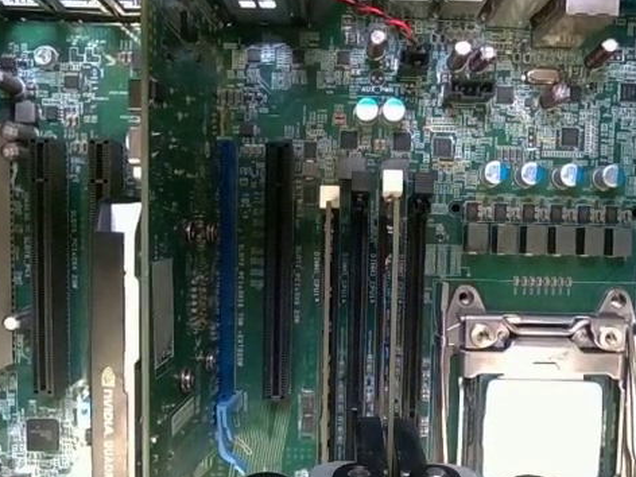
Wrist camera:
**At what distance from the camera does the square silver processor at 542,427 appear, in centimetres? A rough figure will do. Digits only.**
18

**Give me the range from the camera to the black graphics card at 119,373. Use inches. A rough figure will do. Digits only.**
5

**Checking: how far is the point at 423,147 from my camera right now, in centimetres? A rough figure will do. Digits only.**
19

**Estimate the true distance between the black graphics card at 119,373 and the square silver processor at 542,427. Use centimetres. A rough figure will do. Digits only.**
14

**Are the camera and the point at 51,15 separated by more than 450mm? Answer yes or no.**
no

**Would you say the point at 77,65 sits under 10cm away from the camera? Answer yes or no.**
no

